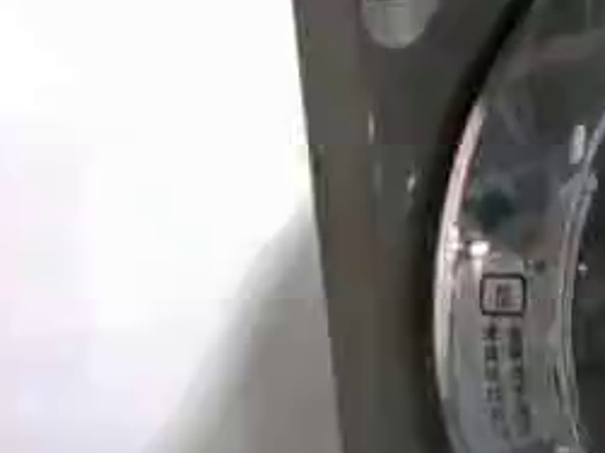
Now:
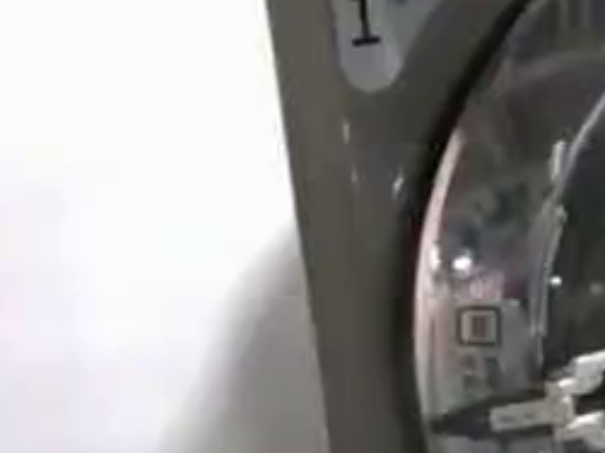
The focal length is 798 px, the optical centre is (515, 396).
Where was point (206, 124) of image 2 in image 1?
[220, 102]
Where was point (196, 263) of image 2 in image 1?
[206, 244]
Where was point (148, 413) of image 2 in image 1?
[153, 395]
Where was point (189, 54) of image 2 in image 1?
[205, 31]
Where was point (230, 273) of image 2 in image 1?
[240, 255]
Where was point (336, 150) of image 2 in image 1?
[356, 112]
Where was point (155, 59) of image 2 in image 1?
[171, 35]
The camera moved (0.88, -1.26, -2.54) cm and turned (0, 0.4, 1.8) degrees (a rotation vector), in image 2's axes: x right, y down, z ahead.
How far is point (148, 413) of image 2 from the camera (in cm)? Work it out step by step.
Same point in image 1: (153, 395)
Lens distortion: small
Corrected for the turn = (153, 395) rotated by (0, -0.4, -1.8) degrees = (146, 406)
Shift in y = 406 − 413 = -7 px, too small to triangulate
Depth ≈ 132.9 cm
